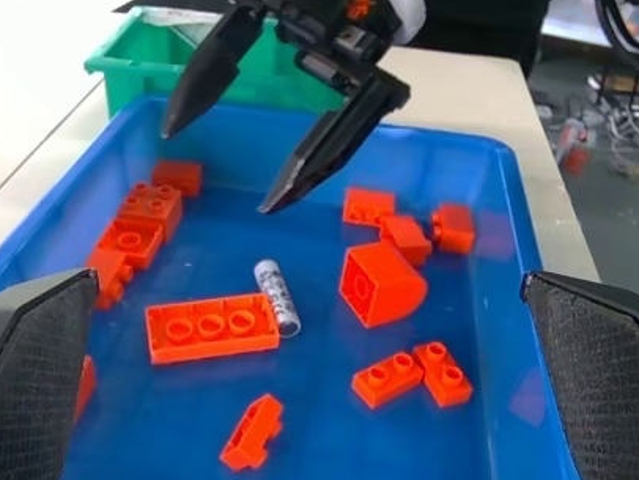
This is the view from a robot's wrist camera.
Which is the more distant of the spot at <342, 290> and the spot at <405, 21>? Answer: spot at <342, 290>
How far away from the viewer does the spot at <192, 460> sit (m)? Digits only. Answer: 0.241
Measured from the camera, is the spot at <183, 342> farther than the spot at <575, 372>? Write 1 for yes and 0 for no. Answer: 1
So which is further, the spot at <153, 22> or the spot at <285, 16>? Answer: spot at <153, 22>
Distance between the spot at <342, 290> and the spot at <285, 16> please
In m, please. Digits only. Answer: 0.135
